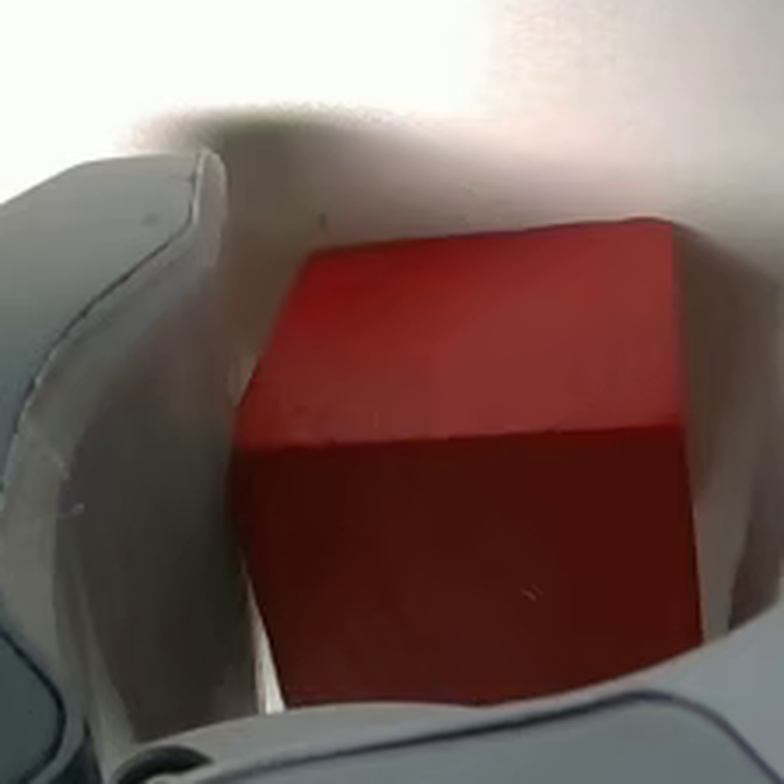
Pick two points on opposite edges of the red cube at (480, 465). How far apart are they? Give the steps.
True size ≈ 3.8 cm
Opposite edges: (231, 479), (689, 455)
Apparent size = sqrt((689 - 231)^2 + (479 - 455)^2) = 459 px
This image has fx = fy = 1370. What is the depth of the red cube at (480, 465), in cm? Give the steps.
Distance = focal length * true size / apparent size = 1370 * 3.8 / 459 = 11.3 cm
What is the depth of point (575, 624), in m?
0.119
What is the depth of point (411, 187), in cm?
14.9
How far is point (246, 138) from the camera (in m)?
0.151
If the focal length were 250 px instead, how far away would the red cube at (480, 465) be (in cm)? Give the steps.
Distance = focal length * true size / apparent size = 250 * 3.8 / 459 = 2.1 cm
